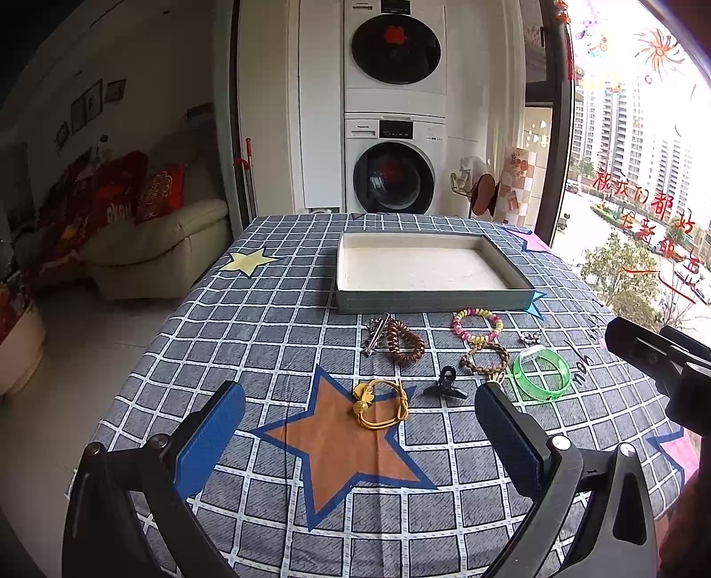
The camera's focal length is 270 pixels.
the sofa located at (156, 249) vs the shallow grey tray located at (436, 302) nearer = The shallow grey tray
dist the shallow grey tray located at (436, 302) to the sofa located at (156, 249) = 48.7 in
distance camera to the table located at (267, 356) = 11.6 in
pixel (576, 359) depth = 10.8 in
camera range gap the metal clip located at (377, 334) over pixel (311, 473) = 5.0 in
sensor-to-pixel (257, 434) distance = 8.5 in
depth of pixel (549, 134) = 40.2 in
